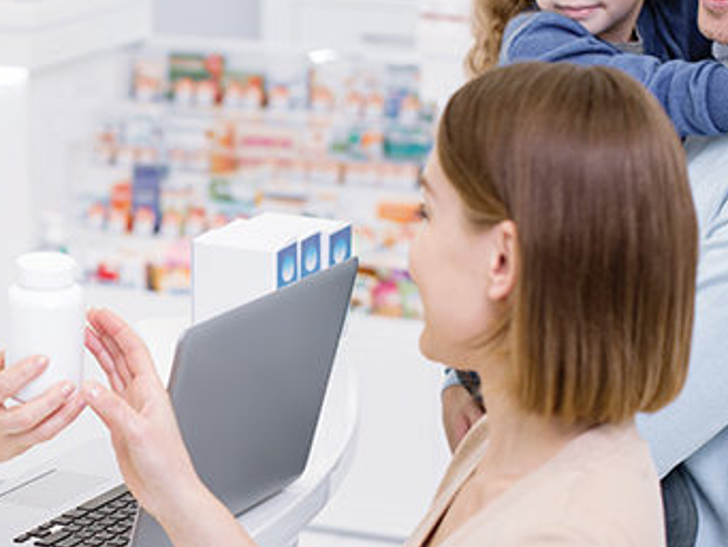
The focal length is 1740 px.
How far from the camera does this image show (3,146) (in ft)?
15.4

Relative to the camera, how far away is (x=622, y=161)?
1.33 meters

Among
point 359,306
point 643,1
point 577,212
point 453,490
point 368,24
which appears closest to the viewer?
point 577,212

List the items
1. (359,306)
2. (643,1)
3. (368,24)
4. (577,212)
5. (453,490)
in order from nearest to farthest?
(577,212) < (453,490) < (643,1) < (359,306) < (368,24)

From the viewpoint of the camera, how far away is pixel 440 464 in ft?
14.8

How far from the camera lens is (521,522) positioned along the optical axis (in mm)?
1354

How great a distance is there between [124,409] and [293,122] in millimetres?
3197

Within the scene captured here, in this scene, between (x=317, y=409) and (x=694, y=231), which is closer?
(x=694, y=231)

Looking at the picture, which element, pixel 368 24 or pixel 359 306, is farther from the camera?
pixel 368 24

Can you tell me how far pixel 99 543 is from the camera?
78.2 inches

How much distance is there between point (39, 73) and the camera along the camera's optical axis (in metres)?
4.67

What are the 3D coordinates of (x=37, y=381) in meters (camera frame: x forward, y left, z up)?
(1.72, 0.33, -0.11)

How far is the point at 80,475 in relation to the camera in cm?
227

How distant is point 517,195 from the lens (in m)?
1.35

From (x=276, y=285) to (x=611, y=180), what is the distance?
84 centimetres

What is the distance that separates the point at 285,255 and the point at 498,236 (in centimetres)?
78

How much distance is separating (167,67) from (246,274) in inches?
113

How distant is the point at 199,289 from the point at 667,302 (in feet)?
2.96

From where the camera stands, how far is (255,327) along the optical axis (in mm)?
1814

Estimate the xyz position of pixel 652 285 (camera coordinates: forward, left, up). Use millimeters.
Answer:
(1350, -218, -9)

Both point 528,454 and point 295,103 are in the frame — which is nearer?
point 528,454

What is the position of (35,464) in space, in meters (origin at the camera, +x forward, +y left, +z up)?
(2.31, 0.44, -0.26)

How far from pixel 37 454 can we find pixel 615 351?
3370 millimetres
